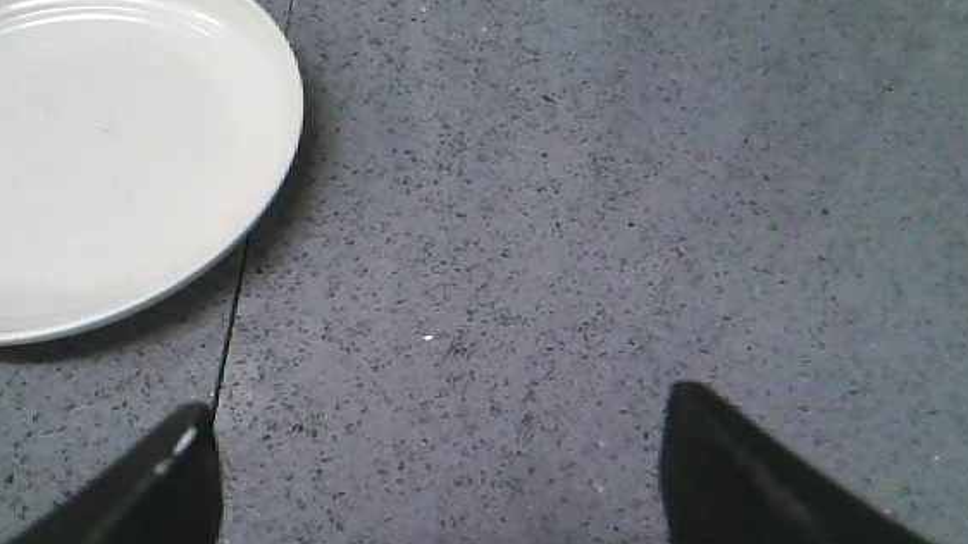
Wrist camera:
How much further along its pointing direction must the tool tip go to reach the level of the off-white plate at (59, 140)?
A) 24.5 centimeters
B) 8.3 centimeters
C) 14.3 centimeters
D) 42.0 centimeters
A)
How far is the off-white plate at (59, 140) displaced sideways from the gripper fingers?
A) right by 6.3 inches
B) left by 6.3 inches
B)
